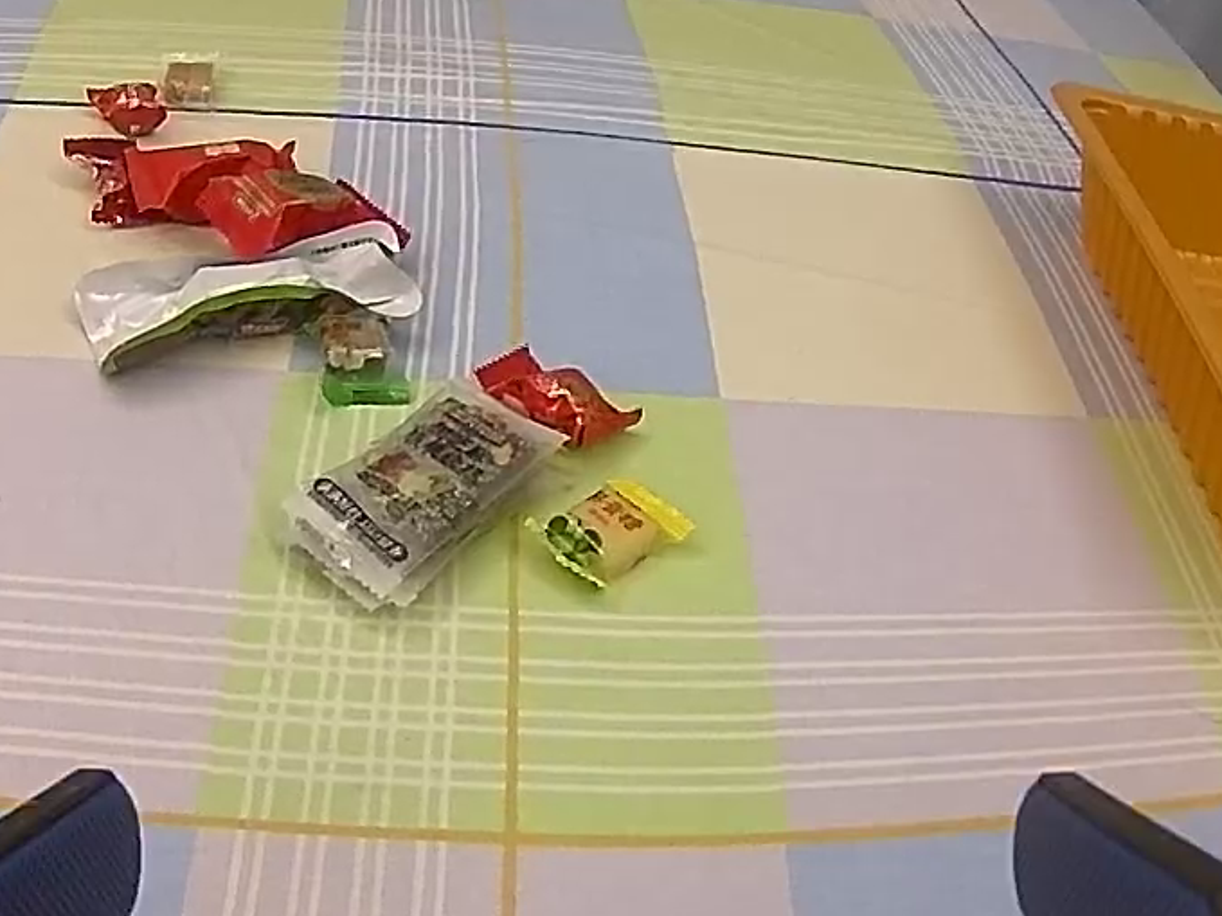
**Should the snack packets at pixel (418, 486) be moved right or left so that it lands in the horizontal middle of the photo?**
Right.

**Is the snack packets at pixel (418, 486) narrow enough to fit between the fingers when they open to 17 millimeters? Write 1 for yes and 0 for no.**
0

